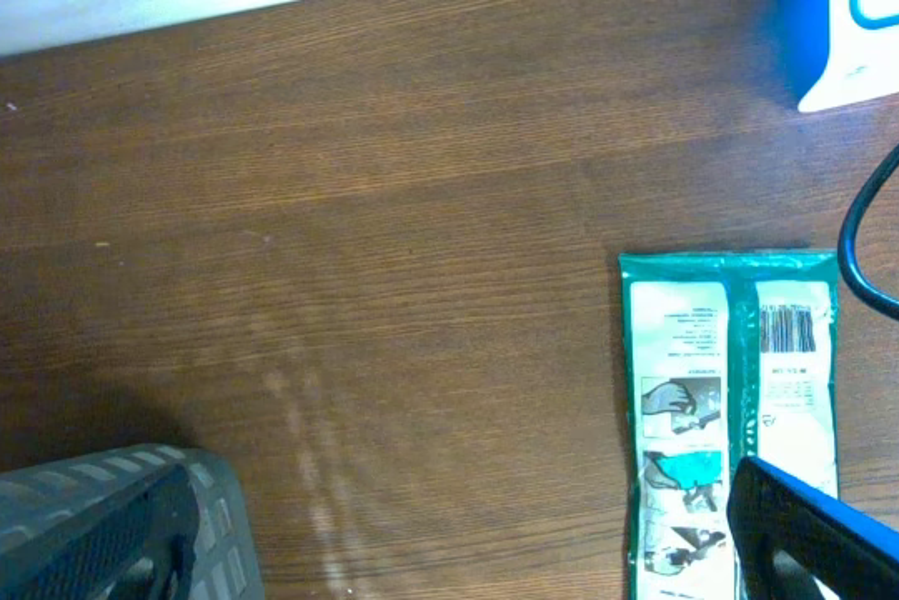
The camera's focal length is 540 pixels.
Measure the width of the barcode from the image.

32 millimetres

